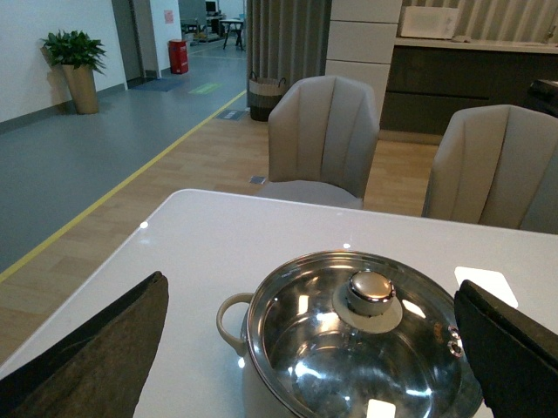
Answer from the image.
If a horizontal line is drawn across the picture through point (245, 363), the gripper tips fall above it.
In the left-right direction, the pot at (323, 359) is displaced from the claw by 4.5 cm to the right.
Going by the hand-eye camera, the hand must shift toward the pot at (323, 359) down.
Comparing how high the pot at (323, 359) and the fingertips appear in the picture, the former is lower.
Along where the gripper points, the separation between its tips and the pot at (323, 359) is 19.9 cm.
